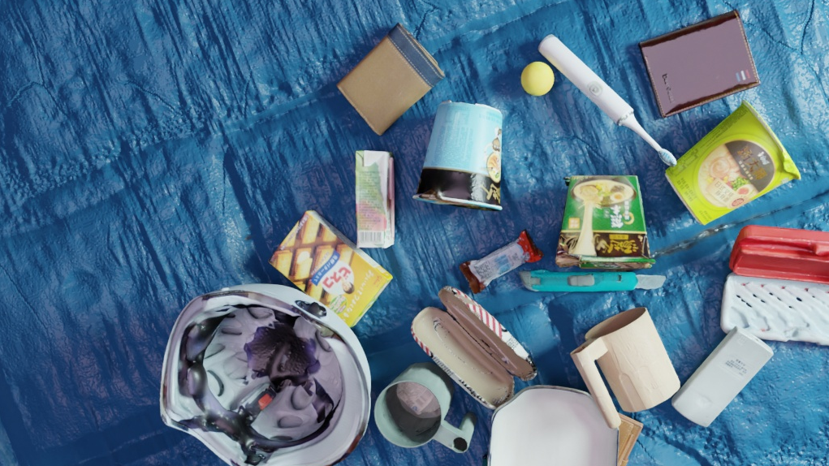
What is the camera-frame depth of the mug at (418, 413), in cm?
93.9
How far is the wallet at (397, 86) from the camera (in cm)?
93.5
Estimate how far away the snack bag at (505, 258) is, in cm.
94.7
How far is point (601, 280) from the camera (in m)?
0.936
